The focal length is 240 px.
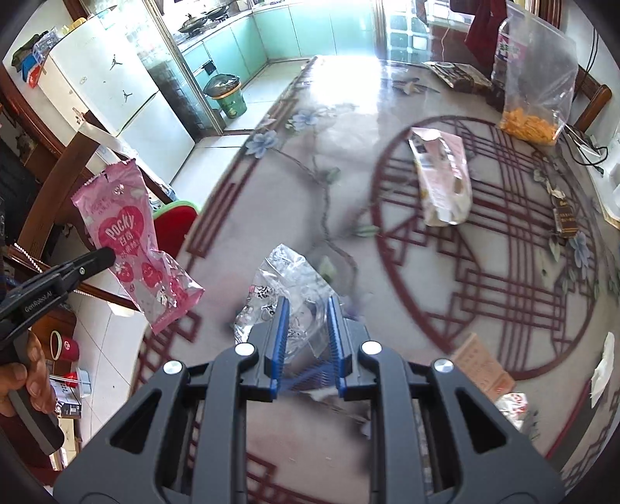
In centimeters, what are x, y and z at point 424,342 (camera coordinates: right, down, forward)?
(11.7, 10.0, 20.5)

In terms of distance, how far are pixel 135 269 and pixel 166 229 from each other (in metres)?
0.387

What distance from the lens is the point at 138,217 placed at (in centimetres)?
17.3

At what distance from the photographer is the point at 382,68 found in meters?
0.436

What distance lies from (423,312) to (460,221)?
0.349ft

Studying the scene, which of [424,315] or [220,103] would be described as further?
[220,103]

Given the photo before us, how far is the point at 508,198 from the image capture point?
0.810ft

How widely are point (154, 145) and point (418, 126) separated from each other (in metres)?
1.665

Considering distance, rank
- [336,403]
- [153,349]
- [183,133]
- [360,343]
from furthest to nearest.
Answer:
[183,133]
[153,349]
[336,403]
[360,343]

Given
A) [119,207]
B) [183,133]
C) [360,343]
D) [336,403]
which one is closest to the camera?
[360,343]

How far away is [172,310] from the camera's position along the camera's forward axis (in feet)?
0.682

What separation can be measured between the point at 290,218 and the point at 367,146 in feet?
0.530

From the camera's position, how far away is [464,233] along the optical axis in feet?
0.798

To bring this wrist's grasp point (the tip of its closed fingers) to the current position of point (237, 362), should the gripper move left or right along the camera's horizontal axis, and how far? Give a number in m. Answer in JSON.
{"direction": "left", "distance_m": 0.025}

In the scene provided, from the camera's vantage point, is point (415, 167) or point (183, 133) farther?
point (183, 133)

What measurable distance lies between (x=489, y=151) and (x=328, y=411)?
430mm

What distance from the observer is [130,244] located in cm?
17.3

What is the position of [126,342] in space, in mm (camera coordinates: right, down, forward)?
(-1143, 624, 1072)

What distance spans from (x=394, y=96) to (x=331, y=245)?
1.099ft

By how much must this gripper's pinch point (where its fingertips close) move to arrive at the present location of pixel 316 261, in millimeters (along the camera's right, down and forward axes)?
(8, -16, 137)

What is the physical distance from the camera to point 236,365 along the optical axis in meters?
0.067

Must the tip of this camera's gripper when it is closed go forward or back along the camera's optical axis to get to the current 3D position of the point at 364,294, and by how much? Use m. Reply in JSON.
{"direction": "forward", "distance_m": 0.111}

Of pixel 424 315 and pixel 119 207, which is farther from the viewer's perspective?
pixel 424 315

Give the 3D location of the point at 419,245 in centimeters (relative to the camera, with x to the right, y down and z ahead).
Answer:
(12.5, 0.3, 24.9)

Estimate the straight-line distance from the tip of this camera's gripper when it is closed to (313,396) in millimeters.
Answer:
139

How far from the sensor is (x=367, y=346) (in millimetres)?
77

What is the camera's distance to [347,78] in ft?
1.417
